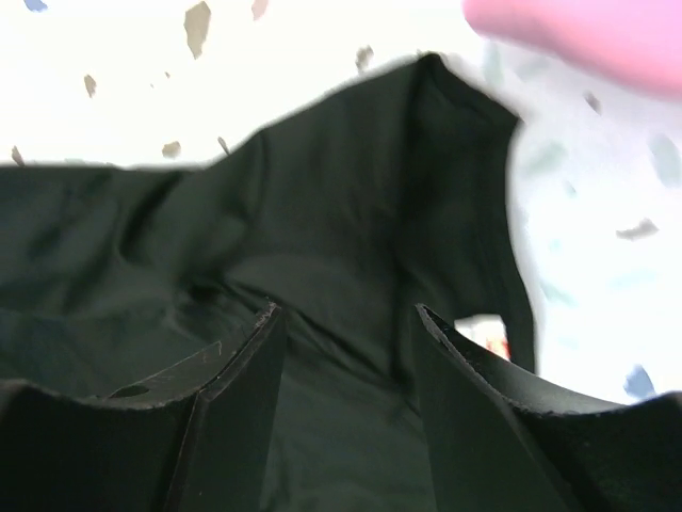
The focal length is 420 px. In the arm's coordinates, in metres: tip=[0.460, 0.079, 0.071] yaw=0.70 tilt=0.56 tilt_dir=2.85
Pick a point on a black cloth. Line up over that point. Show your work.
Black cloth: at (358, 210)
Spot straight below the gripper: (382, 258)
Error right in the picture ≈ -0.011 m
Error up in the picture ≈ 0.023 m
Picture right, in the arm's axes = (cos(yaw), sin(yaw)) = (cos(0.70), sin(0.70)) = (0.765, 0.644)
Picture up, in the arm's axes = (-sin(yaw), cos(yaw)) = (-0.644, 0.765)
Move = error right · picture right + error up · picture up = -0.011 · (0.765, 0.644) + 0.023 · (-0.644, 0.765) = (-0.023, 0.011) m
Target = tip + move = (0.460, 0.079) + (-0.023, 0.011) = (0.437, 0.090) m
Length of the move = √((-0.023)² + 0.011²) = 0.025 m
Lined up already (within 0.02 m)? 0.025 ≥ 0.02, so no
